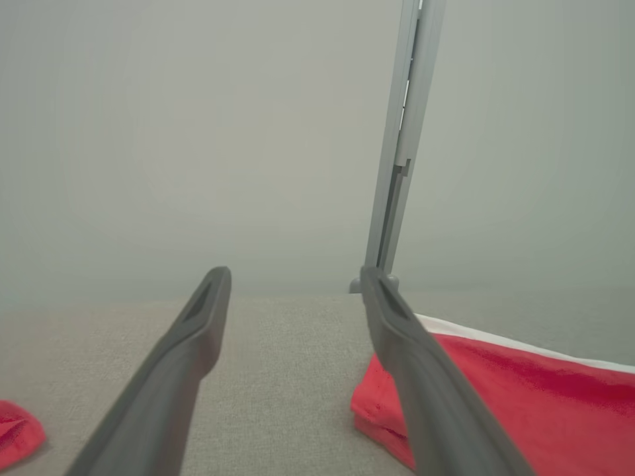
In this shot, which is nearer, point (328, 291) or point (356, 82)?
point (356, 82)

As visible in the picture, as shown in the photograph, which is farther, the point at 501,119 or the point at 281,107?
the point at 501,119

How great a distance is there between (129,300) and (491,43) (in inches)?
33.86

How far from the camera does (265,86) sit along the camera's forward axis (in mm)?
560

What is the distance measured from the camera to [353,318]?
0.367 meters

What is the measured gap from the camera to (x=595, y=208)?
764 millimetres

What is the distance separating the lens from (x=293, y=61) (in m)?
0.553

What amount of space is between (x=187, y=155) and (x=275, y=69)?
21.3 centimetres

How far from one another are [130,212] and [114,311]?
291mm

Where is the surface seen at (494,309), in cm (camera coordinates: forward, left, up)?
(41.2, -22.4, -9.1)

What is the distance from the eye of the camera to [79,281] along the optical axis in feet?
2.007

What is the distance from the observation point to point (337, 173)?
64.0cm

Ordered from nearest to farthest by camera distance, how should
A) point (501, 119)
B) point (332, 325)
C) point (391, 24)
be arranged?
point (332, 325) → point (391, 24) → point (501, 119)

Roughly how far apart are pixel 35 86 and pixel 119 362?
19.69 inches

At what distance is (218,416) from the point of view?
0.232 metres

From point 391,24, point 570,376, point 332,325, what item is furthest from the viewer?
point 391,24

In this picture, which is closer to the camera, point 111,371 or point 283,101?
point 111,371

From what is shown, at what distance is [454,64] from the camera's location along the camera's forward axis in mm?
609

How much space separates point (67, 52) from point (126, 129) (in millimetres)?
137

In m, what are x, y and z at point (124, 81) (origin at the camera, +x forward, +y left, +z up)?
(0.513, 0.316, 0.257)

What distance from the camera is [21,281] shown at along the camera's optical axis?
0.590 m

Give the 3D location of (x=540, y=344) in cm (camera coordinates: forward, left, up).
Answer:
(34.8, -24.1, -11.5)

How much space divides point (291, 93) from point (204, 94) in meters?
0.149
